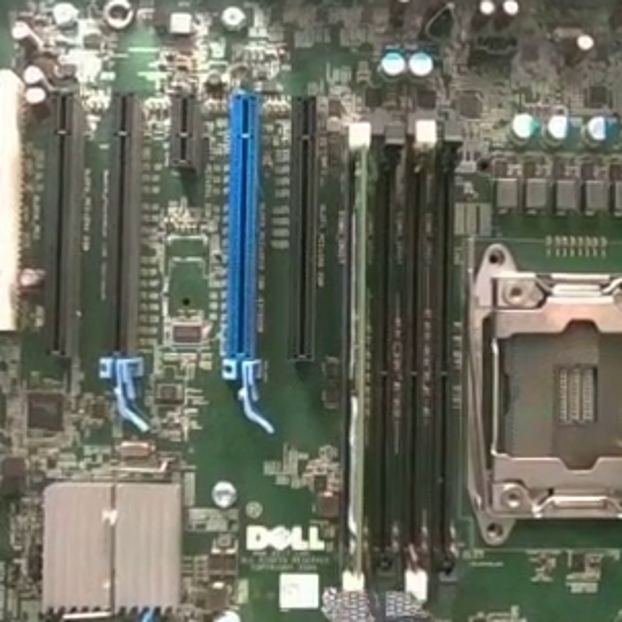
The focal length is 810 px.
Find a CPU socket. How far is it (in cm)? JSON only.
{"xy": [575, 399], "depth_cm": 28.0}
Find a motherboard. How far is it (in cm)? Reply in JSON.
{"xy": [399, 280], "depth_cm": 28.0}
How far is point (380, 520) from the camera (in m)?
0.275
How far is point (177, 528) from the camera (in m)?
0.271
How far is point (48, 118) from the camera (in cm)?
27.9
